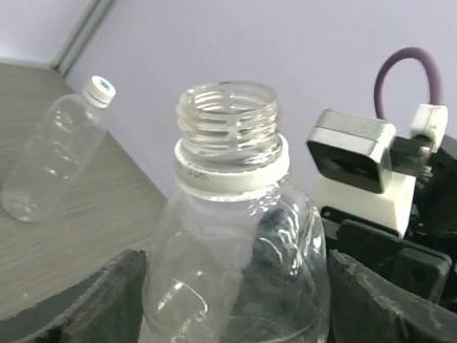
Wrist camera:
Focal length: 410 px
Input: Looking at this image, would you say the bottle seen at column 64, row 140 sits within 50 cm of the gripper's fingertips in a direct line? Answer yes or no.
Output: Yes.
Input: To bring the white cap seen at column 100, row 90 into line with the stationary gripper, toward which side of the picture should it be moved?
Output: Right.
